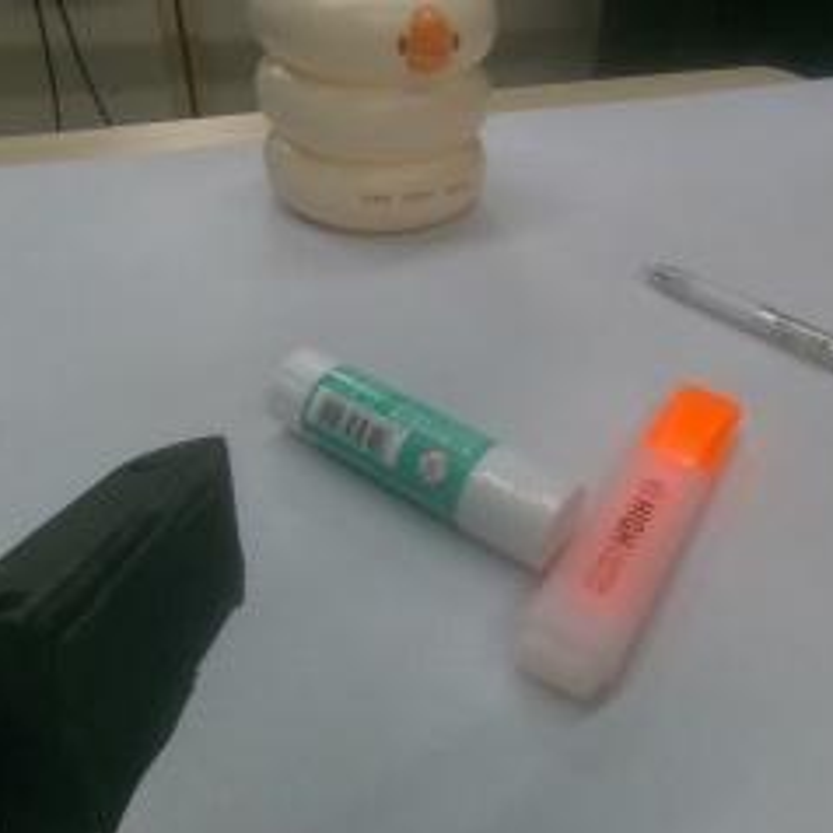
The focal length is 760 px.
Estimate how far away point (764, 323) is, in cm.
30.4
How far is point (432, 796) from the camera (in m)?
0.160
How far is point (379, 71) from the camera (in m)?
0.292
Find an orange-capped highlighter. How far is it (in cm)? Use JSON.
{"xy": [589, 603], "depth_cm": 18.5}
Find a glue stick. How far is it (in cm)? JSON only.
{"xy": [456, 470], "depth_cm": 20.4}
